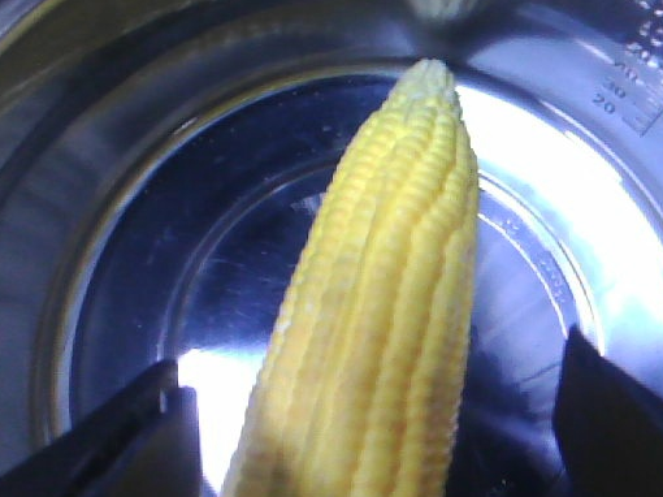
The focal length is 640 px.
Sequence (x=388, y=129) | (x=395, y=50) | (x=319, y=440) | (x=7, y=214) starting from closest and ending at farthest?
(x=319, y=440) → (x=388, y=129) → (x=7, y=214) → (x=395, y=50)

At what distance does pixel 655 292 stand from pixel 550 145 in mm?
52

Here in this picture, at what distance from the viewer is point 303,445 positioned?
11.5 centimetres

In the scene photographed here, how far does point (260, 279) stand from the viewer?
20.4 cm

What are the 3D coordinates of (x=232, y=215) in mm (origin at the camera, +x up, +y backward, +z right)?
(11, -209, -32)

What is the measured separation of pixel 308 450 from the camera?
0.374 feet

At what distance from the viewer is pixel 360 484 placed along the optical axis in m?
0.111

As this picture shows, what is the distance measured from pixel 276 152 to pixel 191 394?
10.8 cm

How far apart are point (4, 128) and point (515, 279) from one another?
0.476 feet

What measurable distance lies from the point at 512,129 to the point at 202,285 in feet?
0.355

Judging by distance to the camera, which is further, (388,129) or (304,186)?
(304,186)

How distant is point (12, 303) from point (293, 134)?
0.307 feet

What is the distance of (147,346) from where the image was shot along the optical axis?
200 mm

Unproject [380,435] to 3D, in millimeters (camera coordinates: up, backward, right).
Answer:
(-33, -114, 9)

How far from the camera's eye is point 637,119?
17.1cm

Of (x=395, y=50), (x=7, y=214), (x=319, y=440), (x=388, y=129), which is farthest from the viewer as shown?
(x=395, y=50)

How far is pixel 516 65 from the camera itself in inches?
7.21

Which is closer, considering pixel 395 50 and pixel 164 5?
pixel 164 5

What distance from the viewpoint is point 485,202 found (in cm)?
20.2

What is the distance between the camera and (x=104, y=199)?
0.629 feet

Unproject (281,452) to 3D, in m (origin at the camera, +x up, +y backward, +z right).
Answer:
(-0.036, -0.116, -0.009)

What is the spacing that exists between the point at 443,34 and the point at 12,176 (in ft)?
0.396

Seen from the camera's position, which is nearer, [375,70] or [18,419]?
[18,419]
